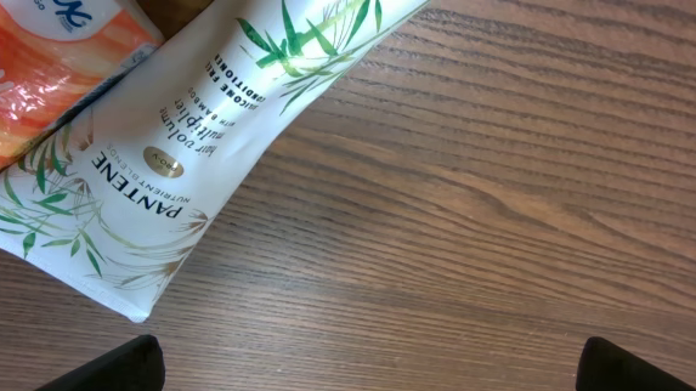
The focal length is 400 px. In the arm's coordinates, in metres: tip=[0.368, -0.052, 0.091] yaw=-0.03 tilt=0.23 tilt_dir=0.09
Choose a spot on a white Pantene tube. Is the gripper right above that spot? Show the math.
White Pantene tube: at (102, 207)
Going straight down, the gripper lands at: (315, 203)
Error right in the image ≈ -0.075 m
Error up in the image ≈ 0.019 m
Image right, in the arm's axes = (cos(yaw), sin(yaw)) = (cos(-0.03), sin(-0.03)) = (1.000, -0.030)
Image up, in the arm's axes = (-sin(yaw), cos(yaw)) = (0.030, 1.000)
Move = error right × image right + error up × image up = -0.075 × (1.000, -0.030) + 0.019 × (0.030, 1.000) = (-0.074, 0.021) m
Goal = tip + move = (0.368, -0.052) + (-0.074, 0.021) = (0.294, -0.031) m
Distance to move = √((-0.074)² + 0.021²) = 0.077 m
Lined up (within 0.02 m)? 0.077 ≥ 0.02, so no
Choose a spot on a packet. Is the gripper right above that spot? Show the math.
Packet: at (60, 47)
Going straight down, the gripper lands at: (315, 203)
Error right in the image ≈ -0.076 m
Error up in the image ≈ 0.068 m
Image right, in the arm's axes = (cos(yaw), sin(yaw)) = (cos(-0.03), sin(-0.03)) = (1.000, -0.030)
Image up, in the arm's axes = (-sin(yaw), cos(yaw)) = (0.030, 1.000)
Move = error right × image right + error up × image up = -0.076 × (1.000, -0.030) + 0.068 × (0.030, 1.000) = (-0.074, 0.070) m
Goal = tip + move = (0.368, -0.052) + (-0.074, 0.070) = (0.294, 0.018) m
Distance to move = √((-0.074)² + 0.070²) = 0.102 m
Lined up (within 0.02 m)? 0.102 ≥ 0.02, so no
